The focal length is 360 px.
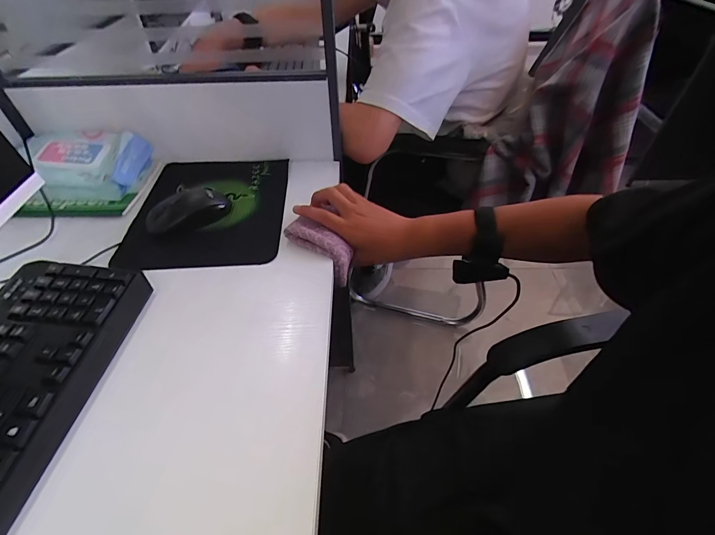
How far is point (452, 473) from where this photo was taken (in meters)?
0.395

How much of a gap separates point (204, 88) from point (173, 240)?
0.229 meters

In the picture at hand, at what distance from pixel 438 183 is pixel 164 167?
2.264 feet

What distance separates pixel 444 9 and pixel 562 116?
1.021 ft

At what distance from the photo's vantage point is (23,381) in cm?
32.4

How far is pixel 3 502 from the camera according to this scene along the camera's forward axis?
27.1 cm

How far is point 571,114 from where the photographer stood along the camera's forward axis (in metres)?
0.695

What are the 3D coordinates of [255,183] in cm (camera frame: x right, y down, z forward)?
(-16.0, -13.2, 57.0)

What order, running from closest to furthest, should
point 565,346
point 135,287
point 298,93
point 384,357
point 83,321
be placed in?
point 83,321, point 135,287, point 565,346, point 298,93, point 384,357

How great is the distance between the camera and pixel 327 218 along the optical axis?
471 millimetres

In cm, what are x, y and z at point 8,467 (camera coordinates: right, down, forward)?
(-27.1, 15.5, 28.3)

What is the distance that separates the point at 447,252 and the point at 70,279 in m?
0.448

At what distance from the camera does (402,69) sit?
1.824 ft

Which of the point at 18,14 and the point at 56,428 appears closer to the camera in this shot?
the point at 56,428

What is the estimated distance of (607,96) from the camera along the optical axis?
0.659 meters

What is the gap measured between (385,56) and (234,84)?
0.240 meters

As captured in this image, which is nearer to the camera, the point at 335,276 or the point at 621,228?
the point at 621,228

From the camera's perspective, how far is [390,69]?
565 millimetres

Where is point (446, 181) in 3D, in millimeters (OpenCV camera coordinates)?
(248, -239, 1014)

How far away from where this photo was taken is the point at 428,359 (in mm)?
1209

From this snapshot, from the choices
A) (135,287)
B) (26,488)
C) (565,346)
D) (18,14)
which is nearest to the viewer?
(26,488)

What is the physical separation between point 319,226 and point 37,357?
316 millimetres

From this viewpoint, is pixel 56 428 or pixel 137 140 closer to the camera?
pixel 56 428
